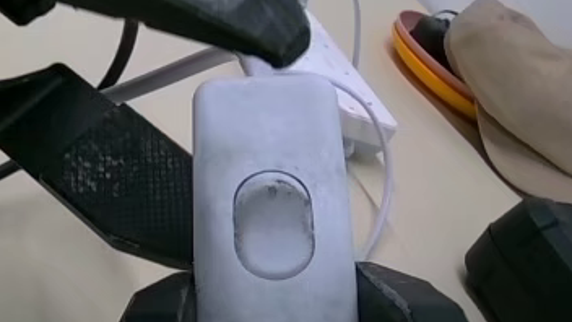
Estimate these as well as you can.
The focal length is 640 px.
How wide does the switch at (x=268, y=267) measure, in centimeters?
1 cm.
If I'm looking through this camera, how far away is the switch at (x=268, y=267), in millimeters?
94 mm.
